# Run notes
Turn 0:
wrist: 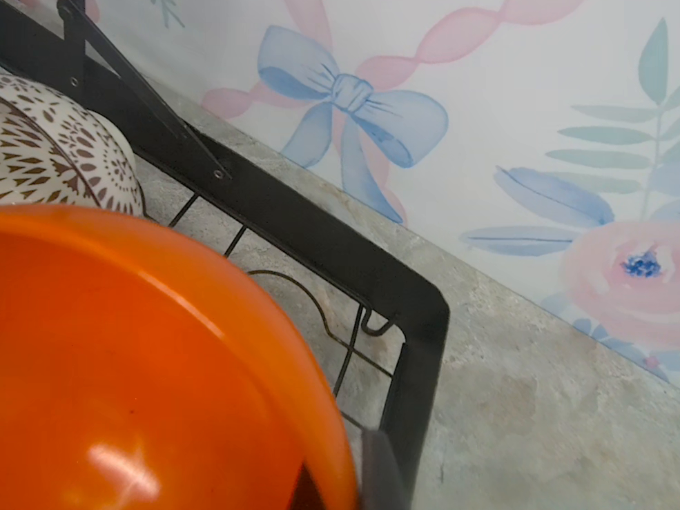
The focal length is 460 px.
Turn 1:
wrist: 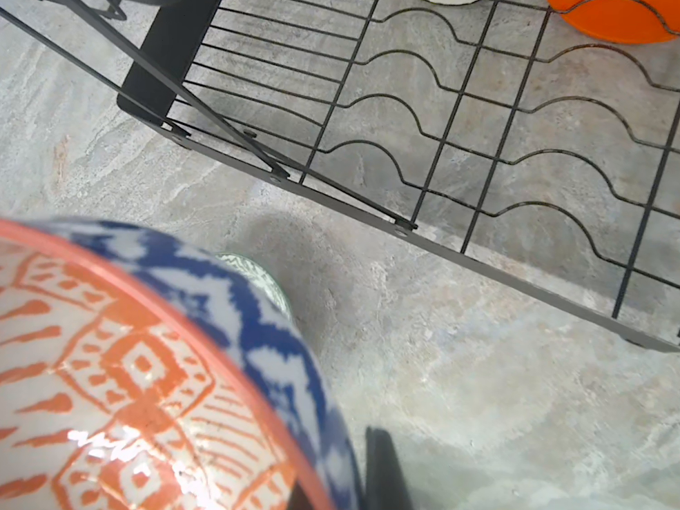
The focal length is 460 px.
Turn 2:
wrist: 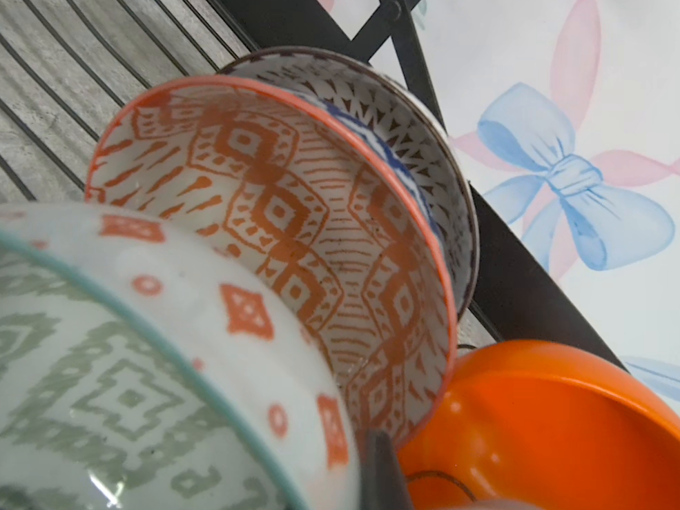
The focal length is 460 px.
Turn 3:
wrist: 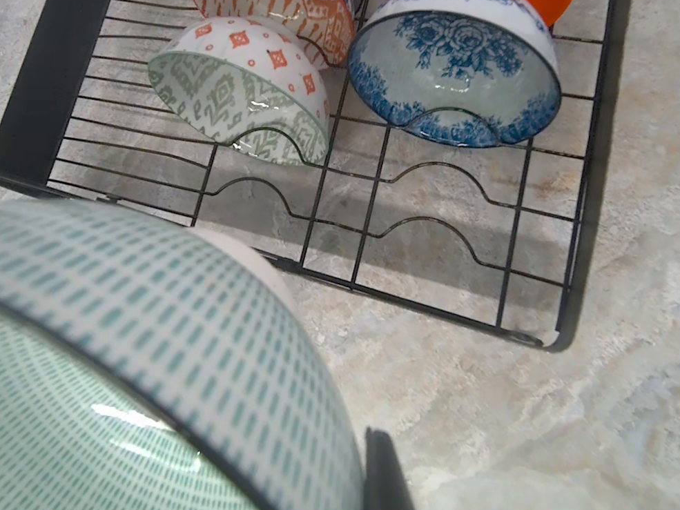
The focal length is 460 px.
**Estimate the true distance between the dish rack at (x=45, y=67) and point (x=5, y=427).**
34.4 centimetres

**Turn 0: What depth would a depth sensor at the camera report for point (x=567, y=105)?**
27.9 centimetres

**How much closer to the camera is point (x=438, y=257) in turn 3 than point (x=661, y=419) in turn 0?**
9.3 centimetres

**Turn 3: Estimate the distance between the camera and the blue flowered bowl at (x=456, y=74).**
30.1 centimetres

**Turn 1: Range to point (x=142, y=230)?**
8.2 centimetres

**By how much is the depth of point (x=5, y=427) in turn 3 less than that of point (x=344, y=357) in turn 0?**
18.1 centimetres

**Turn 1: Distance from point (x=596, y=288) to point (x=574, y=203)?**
5.3 centimetres

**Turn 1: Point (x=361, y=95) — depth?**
36.6 centimetres

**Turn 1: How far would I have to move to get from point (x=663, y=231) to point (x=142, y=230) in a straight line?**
31.3 centimetres

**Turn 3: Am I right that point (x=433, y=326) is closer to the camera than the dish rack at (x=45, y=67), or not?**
yes

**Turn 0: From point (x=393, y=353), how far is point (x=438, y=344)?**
5.4 centimetres

